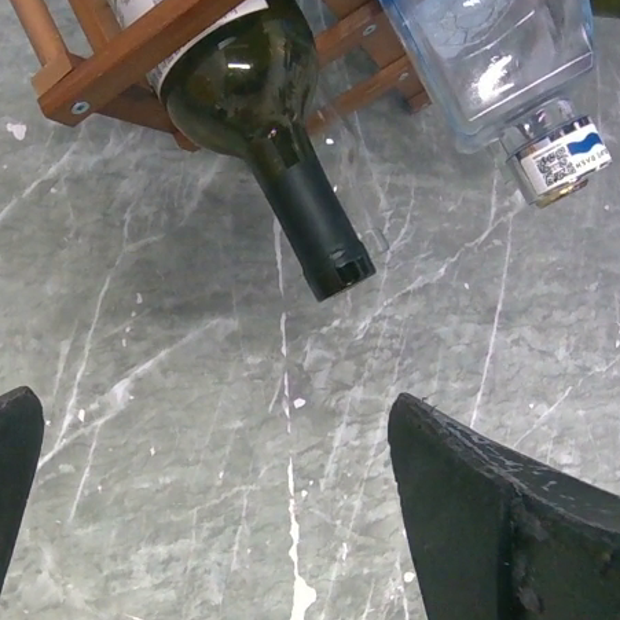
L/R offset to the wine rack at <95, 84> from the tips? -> 0.050 m to the left
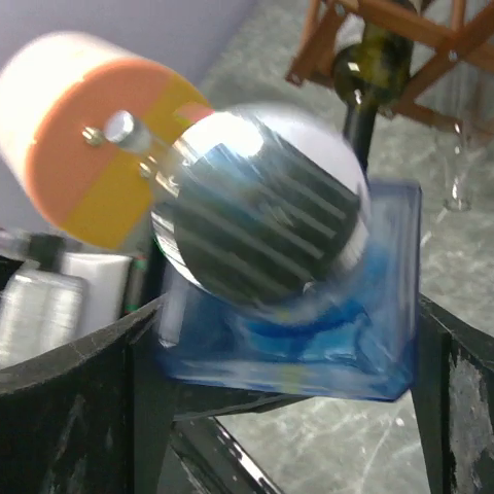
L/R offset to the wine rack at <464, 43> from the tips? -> 0.129 m to the right
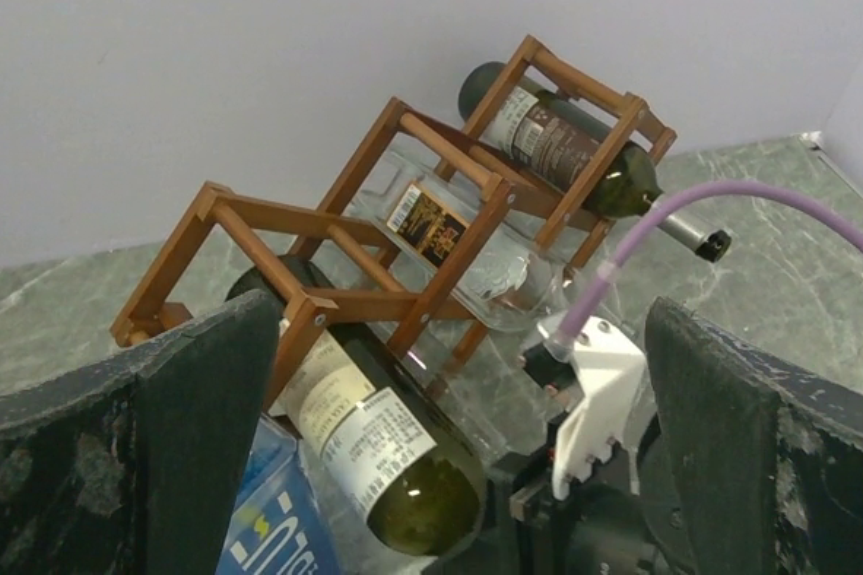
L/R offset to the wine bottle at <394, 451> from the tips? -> 0.044 m to the left
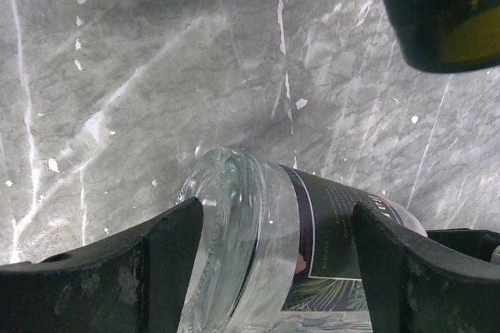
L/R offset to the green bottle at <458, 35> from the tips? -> 0.030 m to the right
